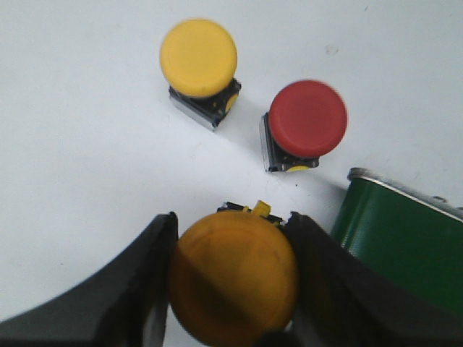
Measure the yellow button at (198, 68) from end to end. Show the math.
Actual size ~ 3.9 cm
Edge pixels: (198, 19), (198, 97)
Apparent size = 97 - 19 = 78 px
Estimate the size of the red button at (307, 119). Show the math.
Actual size ~ 3.8 cm
Edge pixels: (307, 80), (307, 157)
Apparent size = 157 - 80 = 77 px
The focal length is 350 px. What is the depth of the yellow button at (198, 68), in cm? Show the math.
Distance = focal length * actual size / apparent size = 350 * 3.9 / 78 = 17.5 cm
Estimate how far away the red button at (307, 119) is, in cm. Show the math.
Distance = focal length * actual size / apparent size = 350 * 3.8 / 77 = 17.3 cm
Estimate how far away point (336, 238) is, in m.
0.177
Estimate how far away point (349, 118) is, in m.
0.252
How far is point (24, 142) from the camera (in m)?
0.243
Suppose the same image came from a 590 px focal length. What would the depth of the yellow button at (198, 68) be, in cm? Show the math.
Distance = focal length * actual size / apparent size = 590 * 3.9 / 78 = 29.5 cm
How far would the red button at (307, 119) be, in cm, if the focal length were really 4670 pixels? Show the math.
Distance = focal length * actual size / apparent size = 4670 * 3.8 / 77 = 230.5 cm
